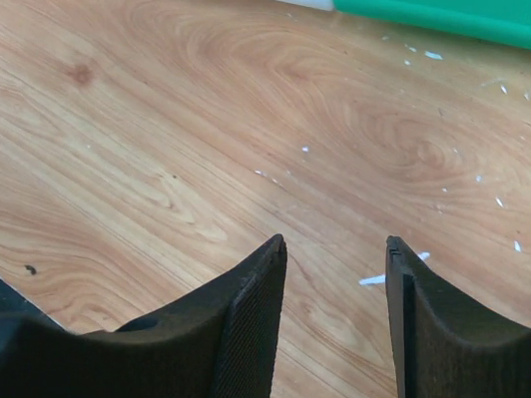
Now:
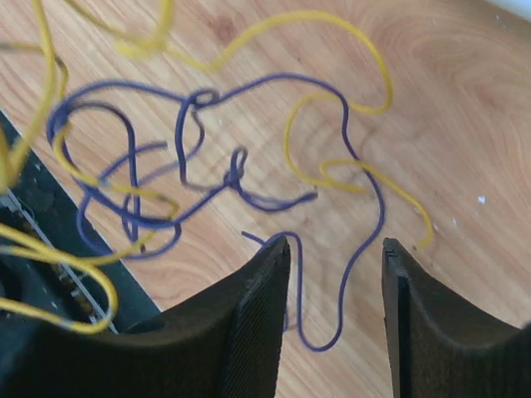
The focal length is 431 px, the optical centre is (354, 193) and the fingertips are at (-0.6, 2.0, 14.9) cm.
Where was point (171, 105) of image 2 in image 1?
[44, 144]
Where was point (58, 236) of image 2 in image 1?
out of view
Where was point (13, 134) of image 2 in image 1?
out of view
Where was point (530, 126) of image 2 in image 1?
[329, 84]
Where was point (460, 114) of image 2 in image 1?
[276, 90]
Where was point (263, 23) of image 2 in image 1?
[112, 62]
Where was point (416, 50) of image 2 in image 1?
[234, 52]
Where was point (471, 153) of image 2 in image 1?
[290, 116]
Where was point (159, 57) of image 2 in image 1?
[28, 108]
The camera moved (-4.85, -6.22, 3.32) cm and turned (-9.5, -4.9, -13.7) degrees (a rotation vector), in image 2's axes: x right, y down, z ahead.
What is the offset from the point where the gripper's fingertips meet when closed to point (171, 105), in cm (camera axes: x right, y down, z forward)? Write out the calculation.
In image 1: (44, 144)
Lens distortion: small
With the camera's turn undone = (44, 144) rotated by (9.5, 4.9, 13.7) degrees = (112, 7)
Disparity in y = 7 − 105 = -98 px
Pixels from centre = 7 − 193 = -186 px
Depth = (focal length × move down − pixels from centre × move ahead) / disparity = (431 × (-6.22) − (-186) × 3.32) / (-98) = (-2680.82 − (-617.52)) / (-98) = -2063.3 / (-98) = 21.1 cm
Right of the camera = (x − centre x) × depth / focal length = (171 − 354) × 21.1 / 431 = -9.0 cm
Down from the camera = (y − centre y) × depth / focal length = (105 − 193) × 21.1 / 431 = -4.3 cm
From the fingertips = (right, down, depth) − fingertips = (-9.0, -4.3, 21.1) − (-0.6, 2.0, 14.9) = (-8.4, -6.3, 6.2) cm
If I closed now, would that point be between the fingertips? no
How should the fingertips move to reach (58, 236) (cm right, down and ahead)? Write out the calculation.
In image 1: out of view, so can't triangulate
Depth by eye ≈ 23.0 cm
Right of the camera ≈ -16.0 cm
Down from the camera ≈ 2.4 cm
From the fingertips = (right, down, depth) − fingertips = (-16.0, 2.4, 23.0) − (-0.6, 2.0, 14.9) = (-15.4, 0.4, 8.1) cm
If I closed now, would that point be between the fingertips? no
